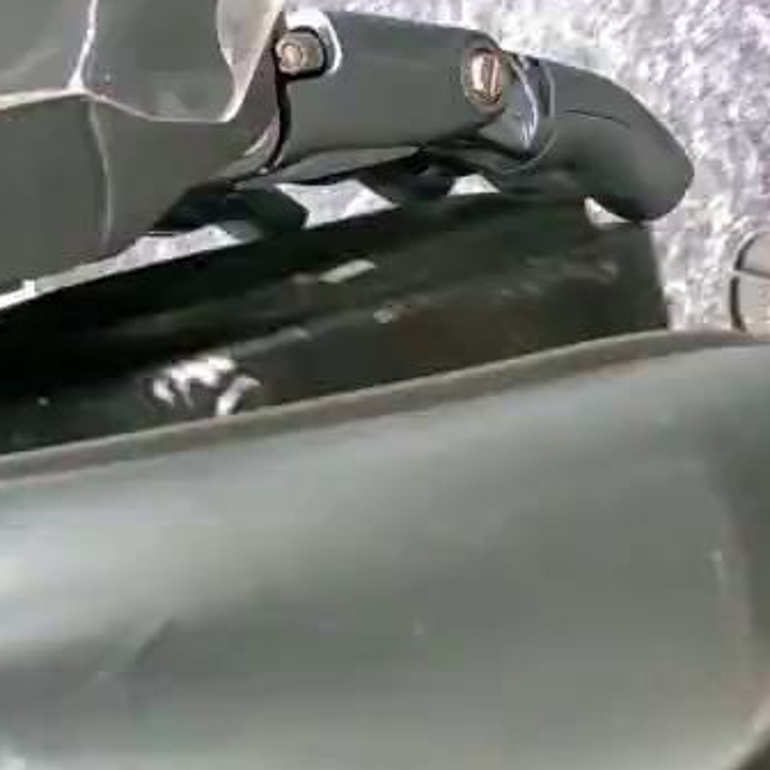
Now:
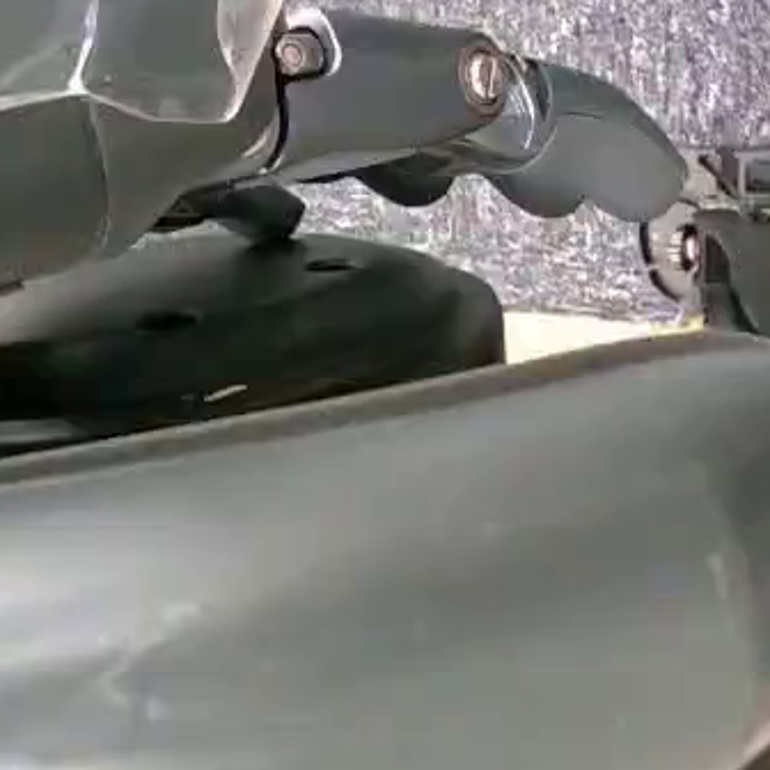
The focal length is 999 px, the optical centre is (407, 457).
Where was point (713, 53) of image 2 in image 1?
out of view
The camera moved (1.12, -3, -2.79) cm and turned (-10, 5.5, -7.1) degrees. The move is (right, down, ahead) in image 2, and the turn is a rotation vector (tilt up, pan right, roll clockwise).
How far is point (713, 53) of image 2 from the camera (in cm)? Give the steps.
Same point in image 1: out of view, so can't triangulate
Depth ≈ 63.1 cm
